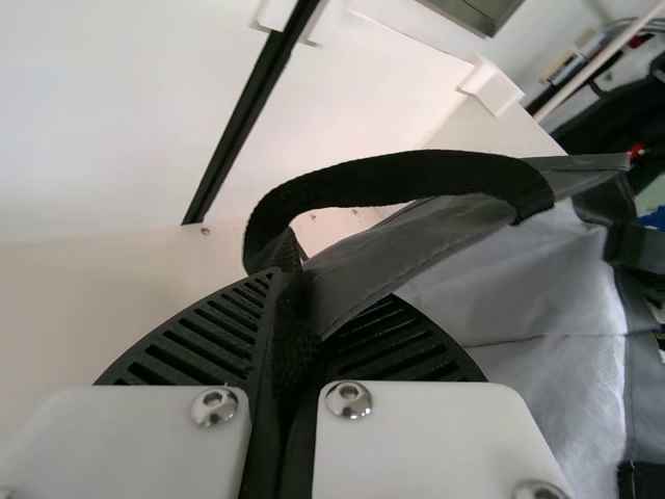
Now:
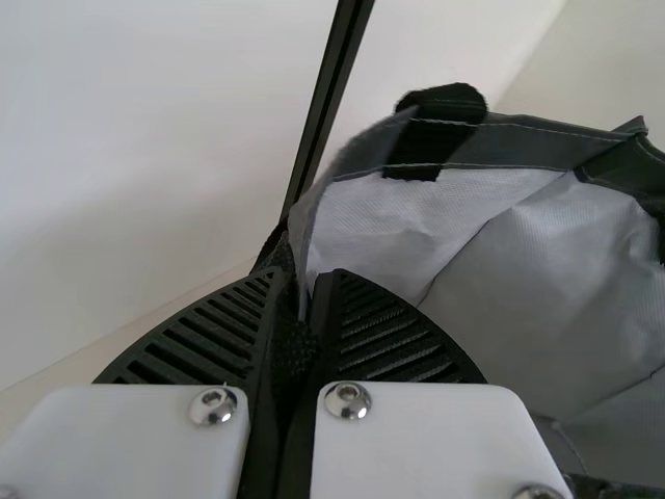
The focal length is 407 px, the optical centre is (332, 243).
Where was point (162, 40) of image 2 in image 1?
[132, 46]
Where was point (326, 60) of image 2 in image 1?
[242, 94]
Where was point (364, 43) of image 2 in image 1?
[271, 92]
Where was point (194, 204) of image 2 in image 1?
[125, 159]
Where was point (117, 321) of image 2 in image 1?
[36, 234]
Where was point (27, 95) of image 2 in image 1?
[41, 48]
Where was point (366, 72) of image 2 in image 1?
[272, 112]
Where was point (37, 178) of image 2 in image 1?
[26, 98]
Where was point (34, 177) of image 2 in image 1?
[24, 96]
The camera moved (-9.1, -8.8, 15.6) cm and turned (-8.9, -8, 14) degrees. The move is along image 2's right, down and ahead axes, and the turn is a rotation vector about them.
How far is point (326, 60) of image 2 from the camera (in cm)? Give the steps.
In image 1: (242, 94)
Lens distortion: small
Without the rotation = (242, 94) rotated by (8.9, 8, -14) degrees = (253, 45)
Shift in x = 253 - 326 = -73 px
Pixels from centre = 253 - 332 = -79 px
Depth = (focal length · move right - pixels from centre · move ahead) / shift = (407 · (-9.1) - (-79) · 15.6) / (-73) = (-3703.7 - (-1232.4)) / (-73) = -2471.3 / (-73) = 33.9 cm
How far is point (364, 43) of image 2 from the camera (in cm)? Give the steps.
In image 1: (271, 92)
Lens distortion: small
Without the rotation = (271, 92) rotated by (8.9, 8, -14) degrees = (281, 33)
Shift in x = 281 - 364 = -83 px
Pixels from centre = 281 - 332 = -51 px
Depth = (focal length · move right - pixels from centre · move ahead) / shift = (407 · (-9.1) - (-51) · 15.6) / (-83) = (-3703.7 - (-795.6)) / (-83) = -2908.1 / (-83) = 35.0 cm
